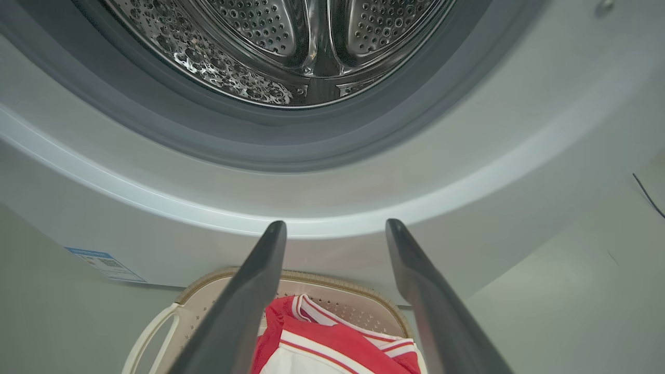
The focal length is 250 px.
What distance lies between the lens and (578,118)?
0.536ft

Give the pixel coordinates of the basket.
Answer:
(332, 283)

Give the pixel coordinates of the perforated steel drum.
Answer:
[249, 31]

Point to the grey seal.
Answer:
[291, 141]

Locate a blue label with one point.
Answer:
(104, 264)

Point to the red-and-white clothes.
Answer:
(332, 342)

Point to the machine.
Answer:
[468, 171]
